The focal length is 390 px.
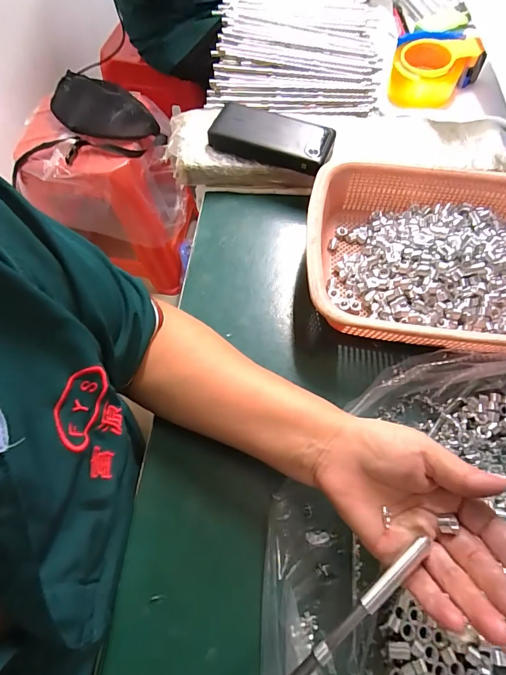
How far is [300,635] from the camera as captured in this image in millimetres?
327

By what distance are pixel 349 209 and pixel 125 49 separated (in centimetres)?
87.3

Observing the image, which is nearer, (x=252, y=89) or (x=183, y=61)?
(x=252, y=89)

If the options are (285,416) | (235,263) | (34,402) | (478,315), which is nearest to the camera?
(34,402)

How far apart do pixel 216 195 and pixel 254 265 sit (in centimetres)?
12.1

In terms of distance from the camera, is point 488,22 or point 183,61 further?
point 183,61

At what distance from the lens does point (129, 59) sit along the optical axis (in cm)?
97.5

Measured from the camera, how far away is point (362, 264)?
17.25 inches

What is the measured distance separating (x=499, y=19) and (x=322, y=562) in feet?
2.71

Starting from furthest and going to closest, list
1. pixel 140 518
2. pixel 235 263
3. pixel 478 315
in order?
1. pixel 235 263
2. pixel 478 315
3. pixel 140 518

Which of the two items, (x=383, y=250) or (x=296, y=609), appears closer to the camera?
(x=296, y=609)

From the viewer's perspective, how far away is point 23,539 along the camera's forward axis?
17.1 cm

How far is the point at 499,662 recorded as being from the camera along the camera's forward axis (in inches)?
12.38

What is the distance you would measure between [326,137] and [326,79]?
140 mm

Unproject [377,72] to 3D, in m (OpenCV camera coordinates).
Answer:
(0.187, -0.397, 0.539)

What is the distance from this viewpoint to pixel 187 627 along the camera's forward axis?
33.4 cm

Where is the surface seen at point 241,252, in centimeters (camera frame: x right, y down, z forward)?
(-1.4, -10.6, 47.0)

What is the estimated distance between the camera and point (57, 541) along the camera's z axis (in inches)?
8.32

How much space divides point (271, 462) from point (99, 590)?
0.453ft

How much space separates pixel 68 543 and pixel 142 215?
0.92 meters

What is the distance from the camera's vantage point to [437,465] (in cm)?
27.5

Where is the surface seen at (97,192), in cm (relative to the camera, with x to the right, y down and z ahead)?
(-37.7, -35.6, 92.3)

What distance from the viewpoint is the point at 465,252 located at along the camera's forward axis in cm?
40.3
